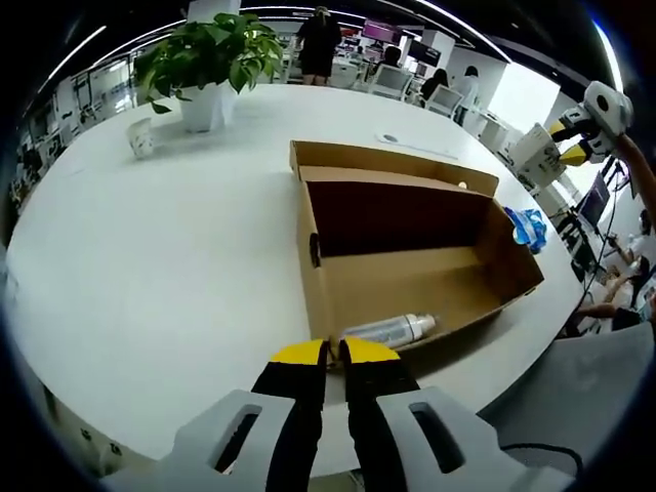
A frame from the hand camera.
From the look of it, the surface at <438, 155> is 54.1 cm from the camera.
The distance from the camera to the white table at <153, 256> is 20.6 cm.
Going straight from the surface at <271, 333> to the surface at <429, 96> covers 322.2 cm.
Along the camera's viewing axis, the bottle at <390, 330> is 18.4 cm out.
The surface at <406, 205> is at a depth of 24.5 cm.
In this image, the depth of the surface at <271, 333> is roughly 19.2 cm.
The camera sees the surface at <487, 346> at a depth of 21.4 cm.
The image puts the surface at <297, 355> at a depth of 8.9 cm.
